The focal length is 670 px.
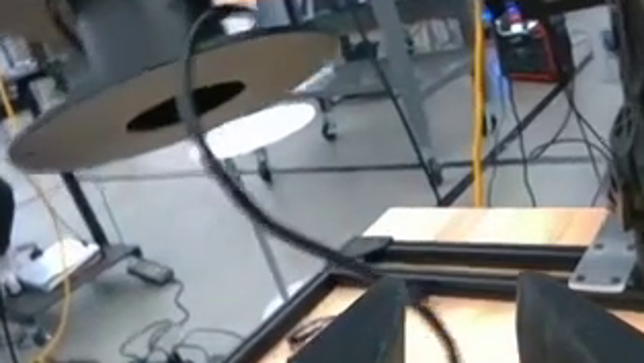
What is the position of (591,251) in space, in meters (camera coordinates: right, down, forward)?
(0.253, 0.065, 0.595)

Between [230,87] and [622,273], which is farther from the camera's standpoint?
[622,273]

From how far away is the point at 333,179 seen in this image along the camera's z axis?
3333 millimetres

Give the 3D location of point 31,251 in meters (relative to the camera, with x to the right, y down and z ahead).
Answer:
(-1.262, 0.309, 3.103)

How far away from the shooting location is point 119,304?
2769mm

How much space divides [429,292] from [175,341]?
5.997 ft

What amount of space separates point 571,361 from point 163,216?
11.812 ft

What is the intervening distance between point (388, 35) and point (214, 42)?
9.326ft

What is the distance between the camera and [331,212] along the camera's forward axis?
2.956 meters

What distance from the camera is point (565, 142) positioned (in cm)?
283.0

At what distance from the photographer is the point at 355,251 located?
0.772 meters

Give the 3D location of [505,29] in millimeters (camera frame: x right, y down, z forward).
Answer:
(282, -233, 993)

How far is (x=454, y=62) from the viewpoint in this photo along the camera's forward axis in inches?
130.18

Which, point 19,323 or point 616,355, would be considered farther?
point 19,323

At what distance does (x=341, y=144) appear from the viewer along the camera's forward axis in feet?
12.076

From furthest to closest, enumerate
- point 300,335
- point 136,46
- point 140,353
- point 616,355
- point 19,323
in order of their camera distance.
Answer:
point 19,323 → point 140,353 → point 300,335 → point 136,46 → point 616,355

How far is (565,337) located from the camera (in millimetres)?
80

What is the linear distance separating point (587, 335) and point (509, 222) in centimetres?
69.2

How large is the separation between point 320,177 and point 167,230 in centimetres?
79.1

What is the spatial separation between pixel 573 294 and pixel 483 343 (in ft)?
1.680

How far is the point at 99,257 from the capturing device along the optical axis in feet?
9.447

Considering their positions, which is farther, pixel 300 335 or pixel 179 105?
pixel 300 335

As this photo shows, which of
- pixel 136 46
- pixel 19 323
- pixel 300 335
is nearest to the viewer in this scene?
pixel 136 46
